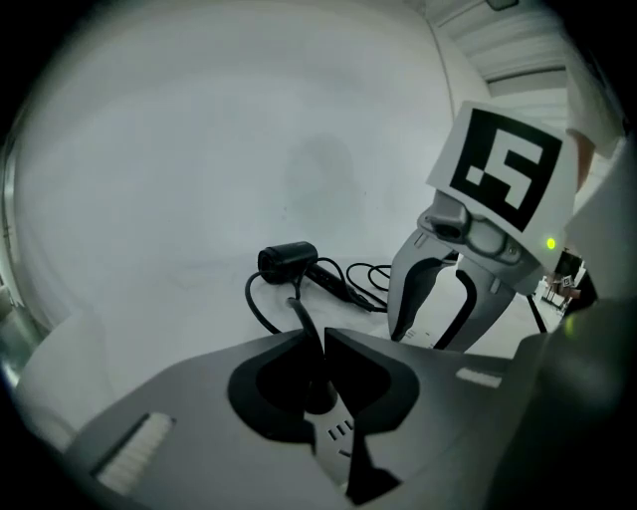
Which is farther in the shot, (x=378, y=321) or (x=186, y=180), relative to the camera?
(x=186, y=180)

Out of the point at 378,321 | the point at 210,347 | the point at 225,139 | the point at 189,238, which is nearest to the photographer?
the point at 210,347

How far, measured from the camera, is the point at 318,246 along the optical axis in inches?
17.42

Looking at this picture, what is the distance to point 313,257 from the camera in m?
0.313

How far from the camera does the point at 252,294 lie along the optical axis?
253 mm

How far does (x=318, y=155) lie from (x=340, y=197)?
0.133 metres

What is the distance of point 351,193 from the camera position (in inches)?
16.75

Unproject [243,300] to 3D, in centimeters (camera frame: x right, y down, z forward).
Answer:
(-13.0, 7.9, 23.4)

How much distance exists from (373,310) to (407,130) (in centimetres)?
61.6

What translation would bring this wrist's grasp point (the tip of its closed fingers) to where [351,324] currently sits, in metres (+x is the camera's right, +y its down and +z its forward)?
(0.041, 0.053, 0.104)

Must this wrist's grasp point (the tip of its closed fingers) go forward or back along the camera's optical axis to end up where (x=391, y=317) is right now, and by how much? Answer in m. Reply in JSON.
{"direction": "forward", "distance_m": 0.031}

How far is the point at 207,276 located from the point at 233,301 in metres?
0.120

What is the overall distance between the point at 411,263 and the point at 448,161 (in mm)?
89

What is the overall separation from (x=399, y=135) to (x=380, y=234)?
1.194 ft

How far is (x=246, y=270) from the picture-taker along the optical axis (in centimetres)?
32.7

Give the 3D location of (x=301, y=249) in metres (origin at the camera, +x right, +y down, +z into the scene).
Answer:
(-0.038, -0.010, 0.303)

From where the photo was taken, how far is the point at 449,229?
0.079 metres

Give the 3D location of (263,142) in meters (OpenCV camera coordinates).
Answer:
(-0.143, -0.283, 0.316)

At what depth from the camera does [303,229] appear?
41.5 cm

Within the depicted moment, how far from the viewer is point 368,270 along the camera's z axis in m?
0.376

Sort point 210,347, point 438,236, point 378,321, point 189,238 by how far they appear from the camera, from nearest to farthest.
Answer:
point 438,236 < point 210,347 < point 378,321 < point 189,238

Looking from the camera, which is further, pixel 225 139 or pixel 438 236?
pixel 225 139

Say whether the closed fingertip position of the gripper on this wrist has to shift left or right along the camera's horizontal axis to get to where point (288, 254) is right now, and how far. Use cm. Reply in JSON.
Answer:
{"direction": "left", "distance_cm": 6.8}

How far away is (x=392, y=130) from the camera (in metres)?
0.396

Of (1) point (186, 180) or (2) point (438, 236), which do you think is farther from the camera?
(1) point (186, 180)

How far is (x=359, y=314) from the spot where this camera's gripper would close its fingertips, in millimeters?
145

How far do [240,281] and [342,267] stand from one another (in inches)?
10.23
